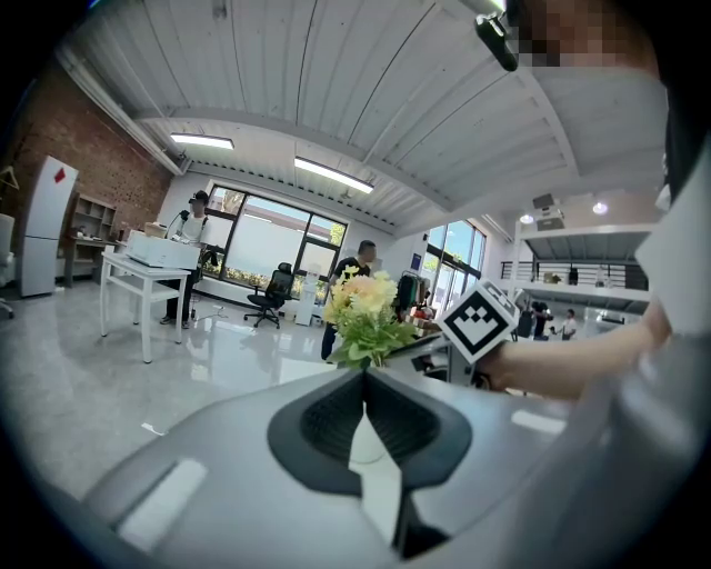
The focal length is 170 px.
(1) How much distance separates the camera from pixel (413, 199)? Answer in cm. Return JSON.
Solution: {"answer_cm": 280.9}
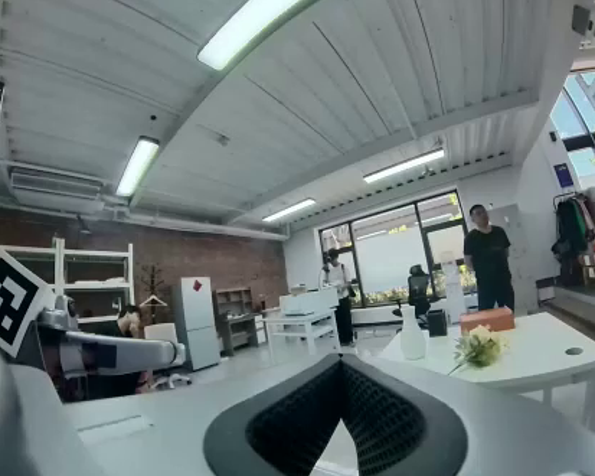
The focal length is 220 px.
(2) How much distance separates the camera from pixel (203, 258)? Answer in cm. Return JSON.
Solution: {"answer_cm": 439.4}
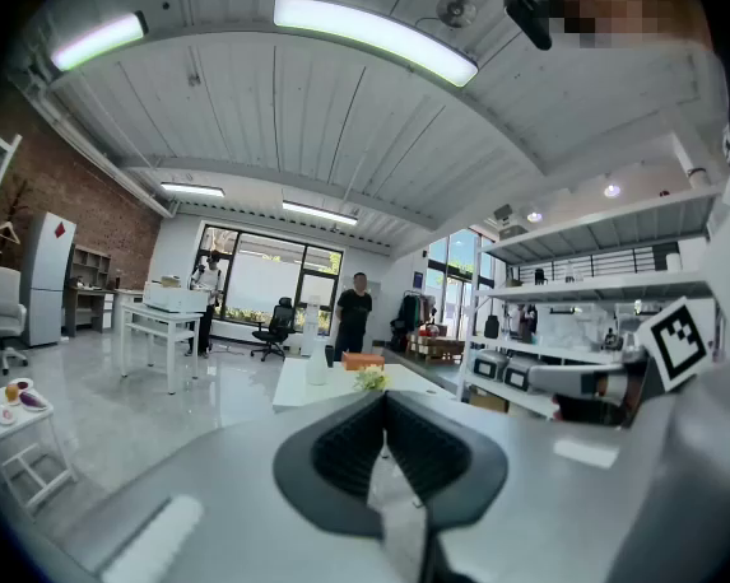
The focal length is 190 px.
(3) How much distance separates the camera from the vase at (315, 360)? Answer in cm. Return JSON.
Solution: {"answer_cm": 80.1}
